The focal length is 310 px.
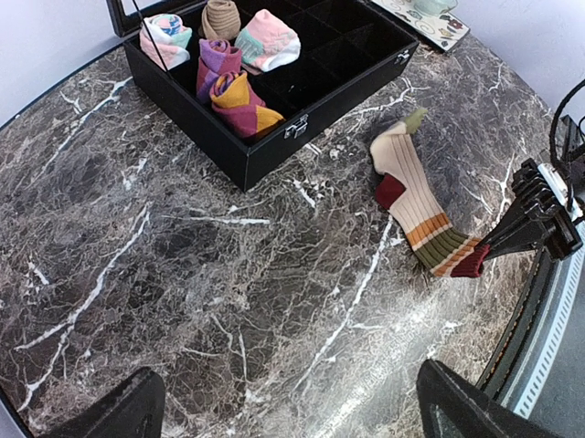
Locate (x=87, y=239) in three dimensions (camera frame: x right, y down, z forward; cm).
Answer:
(-21.6, 2.1, 29.6)

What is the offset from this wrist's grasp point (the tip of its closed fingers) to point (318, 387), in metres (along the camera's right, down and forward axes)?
(0.031, 0.111, 0.187)

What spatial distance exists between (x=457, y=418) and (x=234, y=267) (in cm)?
26.6

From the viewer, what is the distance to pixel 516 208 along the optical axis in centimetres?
24.0

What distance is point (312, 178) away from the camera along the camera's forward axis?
364 mm

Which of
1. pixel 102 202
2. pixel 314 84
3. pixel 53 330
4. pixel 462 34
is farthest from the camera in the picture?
pixel 462 34

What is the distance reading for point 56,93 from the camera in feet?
1.176

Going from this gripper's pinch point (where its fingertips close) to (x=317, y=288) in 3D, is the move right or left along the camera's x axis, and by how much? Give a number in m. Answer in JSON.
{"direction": "right", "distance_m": 0.031}

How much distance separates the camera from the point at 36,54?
314 millimetres

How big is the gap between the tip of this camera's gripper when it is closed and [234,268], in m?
0.226

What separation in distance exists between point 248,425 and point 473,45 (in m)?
0.848

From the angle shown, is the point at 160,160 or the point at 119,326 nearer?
the point at 119,326

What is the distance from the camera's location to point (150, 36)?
26.9cm

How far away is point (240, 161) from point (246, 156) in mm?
16

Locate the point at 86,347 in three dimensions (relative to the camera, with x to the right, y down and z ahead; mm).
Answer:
(-201, 129, 256)

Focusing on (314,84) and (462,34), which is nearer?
(314,84)

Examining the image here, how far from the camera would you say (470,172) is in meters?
0.412

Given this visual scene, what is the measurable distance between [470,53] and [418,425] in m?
0.723

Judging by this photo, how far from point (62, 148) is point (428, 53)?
64.4 cm

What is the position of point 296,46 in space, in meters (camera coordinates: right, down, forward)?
(0.014, -0.208, 0.335)

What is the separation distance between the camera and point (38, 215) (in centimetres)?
29.4

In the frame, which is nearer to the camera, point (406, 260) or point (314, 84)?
point (406, 260)

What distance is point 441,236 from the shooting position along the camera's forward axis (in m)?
0.355

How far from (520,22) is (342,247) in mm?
770

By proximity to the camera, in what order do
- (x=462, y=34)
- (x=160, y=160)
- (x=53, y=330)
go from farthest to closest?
1. (x=462, y=34)
2. (x=160, y=160)
3. (x=53, y=330)

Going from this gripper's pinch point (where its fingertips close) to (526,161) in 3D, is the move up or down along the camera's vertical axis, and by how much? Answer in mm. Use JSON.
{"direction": "up", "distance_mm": 98}

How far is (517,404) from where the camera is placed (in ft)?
0.944
